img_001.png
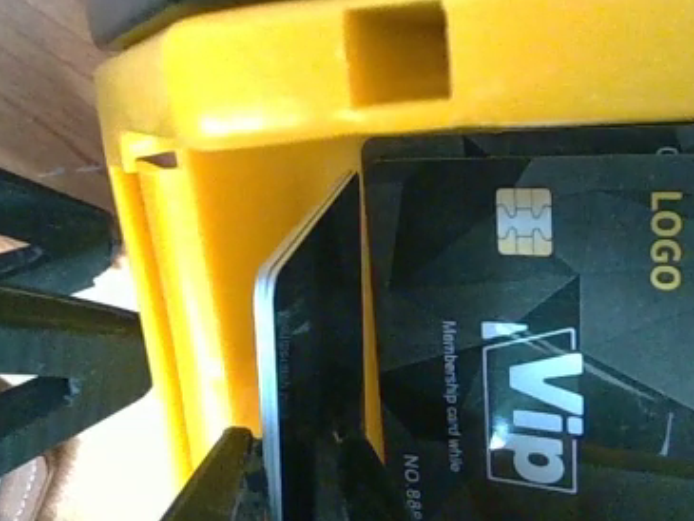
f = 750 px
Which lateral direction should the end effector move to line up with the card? Right.
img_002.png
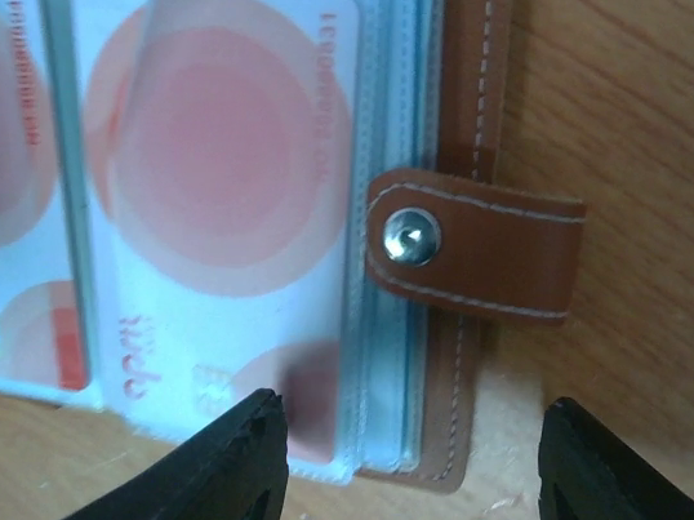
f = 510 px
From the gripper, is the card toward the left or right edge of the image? Left.
